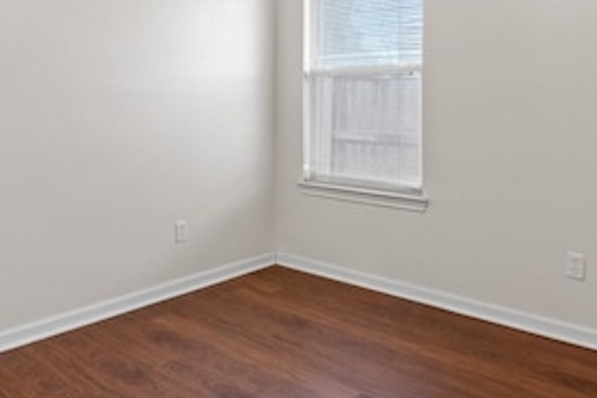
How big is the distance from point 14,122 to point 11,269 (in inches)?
27.6

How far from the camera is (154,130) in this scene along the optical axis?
130 inches

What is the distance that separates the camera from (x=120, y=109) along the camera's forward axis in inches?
122

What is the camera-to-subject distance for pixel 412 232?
353 centimetres

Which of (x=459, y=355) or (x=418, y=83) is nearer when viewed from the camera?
(x=459, y=355)

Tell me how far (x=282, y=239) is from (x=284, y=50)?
1.32 metres

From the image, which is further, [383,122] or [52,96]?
[383,122]

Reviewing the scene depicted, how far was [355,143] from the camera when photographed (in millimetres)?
3766

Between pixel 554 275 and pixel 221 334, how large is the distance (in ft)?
5.52

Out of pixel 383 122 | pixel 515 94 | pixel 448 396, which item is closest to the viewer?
pixel 448 396

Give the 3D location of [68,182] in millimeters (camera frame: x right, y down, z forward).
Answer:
(-1186, -92, 2927)

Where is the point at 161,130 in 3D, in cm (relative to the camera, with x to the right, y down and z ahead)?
(-81, -41, 334)

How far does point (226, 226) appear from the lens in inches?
151

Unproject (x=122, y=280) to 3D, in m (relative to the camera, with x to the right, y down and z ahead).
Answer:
(-0.99, 0.43, 3.26)

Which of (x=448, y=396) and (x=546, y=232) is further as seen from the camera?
(x=546, y=232)

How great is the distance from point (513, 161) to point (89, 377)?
229 cm

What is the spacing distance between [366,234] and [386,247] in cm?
15

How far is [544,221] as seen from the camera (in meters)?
3.06

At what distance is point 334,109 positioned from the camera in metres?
3.84

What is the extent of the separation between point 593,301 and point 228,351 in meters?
1.75

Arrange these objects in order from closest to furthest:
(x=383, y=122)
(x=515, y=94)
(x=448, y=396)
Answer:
(x=448, y=396) < (x=515, y=94) < (x=383, y=122)

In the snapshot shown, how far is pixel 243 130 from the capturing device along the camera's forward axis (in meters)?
3.86

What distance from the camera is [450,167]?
3.33 m
